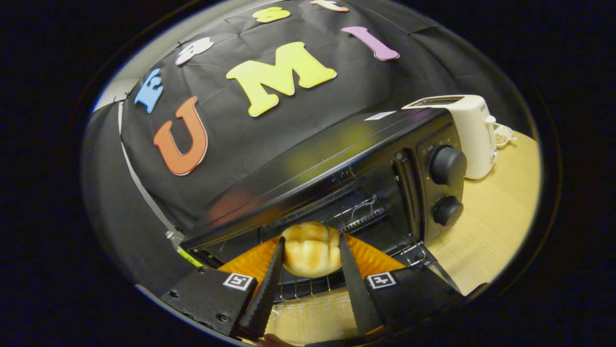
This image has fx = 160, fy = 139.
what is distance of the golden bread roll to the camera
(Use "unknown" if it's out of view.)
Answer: 4.6 inches
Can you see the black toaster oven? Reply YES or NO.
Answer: YES
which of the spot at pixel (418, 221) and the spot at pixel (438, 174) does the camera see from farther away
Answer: The spot at pixel (418, 221)
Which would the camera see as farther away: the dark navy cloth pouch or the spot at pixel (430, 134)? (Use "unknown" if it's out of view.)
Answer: unknown
